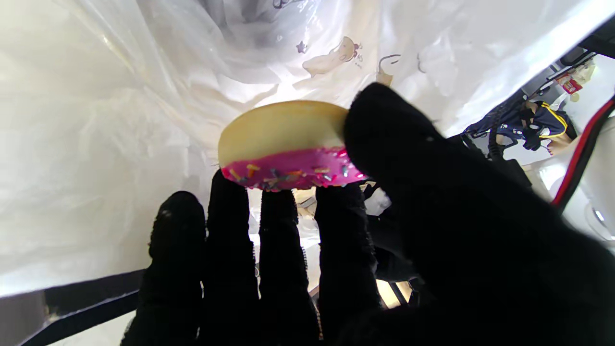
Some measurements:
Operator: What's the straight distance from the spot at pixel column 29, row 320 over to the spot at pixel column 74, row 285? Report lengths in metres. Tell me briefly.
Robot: 0.024 m or so.
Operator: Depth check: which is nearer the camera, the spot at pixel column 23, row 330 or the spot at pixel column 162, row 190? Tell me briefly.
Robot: The spot at pixel column 23, row 330, by the look of it.
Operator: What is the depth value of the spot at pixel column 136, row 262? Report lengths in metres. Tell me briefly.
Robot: Roughly 0.167 m from the viewpoint.
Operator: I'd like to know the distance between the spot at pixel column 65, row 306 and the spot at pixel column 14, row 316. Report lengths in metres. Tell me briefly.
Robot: It's about 0.037 m.
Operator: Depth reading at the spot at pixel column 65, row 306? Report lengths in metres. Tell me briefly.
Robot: The depth is 0.127 m.
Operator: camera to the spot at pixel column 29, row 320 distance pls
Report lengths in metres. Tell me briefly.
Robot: Its depth is about 0.127 m.
